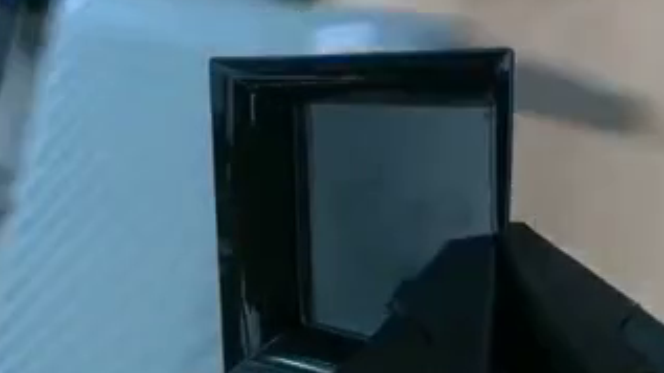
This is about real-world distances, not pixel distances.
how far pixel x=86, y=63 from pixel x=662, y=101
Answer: Straight line: 24.4 cm.
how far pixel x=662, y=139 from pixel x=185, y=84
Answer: Straight line: 19.1 cm.
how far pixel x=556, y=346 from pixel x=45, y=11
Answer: Straight line: 244.3 cm.
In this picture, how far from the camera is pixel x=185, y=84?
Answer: Roughly 25.0 cm.
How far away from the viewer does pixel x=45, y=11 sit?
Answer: 225.3 cm, roughly.
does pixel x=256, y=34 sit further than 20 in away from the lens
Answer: No
